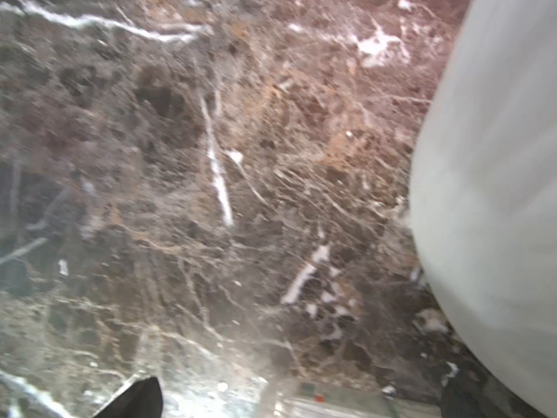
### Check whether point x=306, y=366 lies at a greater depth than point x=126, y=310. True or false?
False.

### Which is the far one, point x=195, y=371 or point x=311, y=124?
Point x=311, y=124.

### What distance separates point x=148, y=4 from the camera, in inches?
9.2 inches.

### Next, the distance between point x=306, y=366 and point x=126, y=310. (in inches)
4.3 inches.

